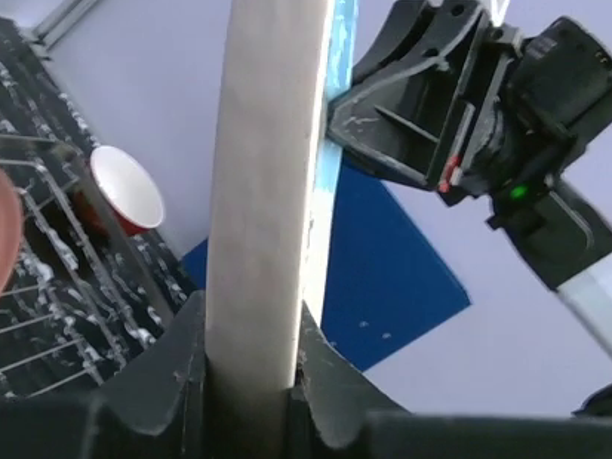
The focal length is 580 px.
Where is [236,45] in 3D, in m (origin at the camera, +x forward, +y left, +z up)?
(0.084, 0.010, 0.027)

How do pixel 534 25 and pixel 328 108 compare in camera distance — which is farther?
pixel 534 25

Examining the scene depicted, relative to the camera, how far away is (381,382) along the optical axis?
84.7 centimetres

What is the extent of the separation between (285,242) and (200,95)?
80.0cm

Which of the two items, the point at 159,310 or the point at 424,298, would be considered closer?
the point at 159,310

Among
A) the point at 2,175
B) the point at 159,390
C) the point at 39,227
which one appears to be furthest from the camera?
the point at 39,227

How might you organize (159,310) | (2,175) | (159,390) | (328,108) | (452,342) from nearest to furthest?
(159,390), (328,108), (2,175), (159,310), (452,342)

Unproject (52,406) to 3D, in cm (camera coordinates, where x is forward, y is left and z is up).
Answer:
(3.5, 1.6, -1.1)

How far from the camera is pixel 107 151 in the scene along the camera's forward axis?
67.8cm

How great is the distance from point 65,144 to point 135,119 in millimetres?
170

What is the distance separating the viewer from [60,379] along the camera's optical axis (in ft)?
1.655

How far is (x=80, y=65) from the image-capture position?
34.42 inches

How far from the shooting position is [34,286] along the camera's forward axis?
1.776ft

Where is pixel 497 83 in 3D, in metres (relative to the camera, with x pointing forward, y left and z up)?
(0.320, -0.102, 0.079)

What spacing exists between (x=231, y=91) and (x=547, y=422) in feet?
0.213

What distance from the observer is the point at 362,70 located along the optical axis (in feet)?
0.981

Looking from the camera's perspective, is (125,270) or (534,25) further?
(534,25)

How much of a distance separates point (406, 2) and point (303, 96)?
281mm

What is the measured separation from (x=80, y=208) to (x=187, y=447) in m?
0.639

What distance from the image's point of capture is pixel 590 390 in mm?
795

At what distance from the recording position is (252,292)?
91mm

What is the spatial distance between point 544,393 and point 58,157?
2.333ft

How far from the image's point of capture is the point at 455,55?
1.016 ft
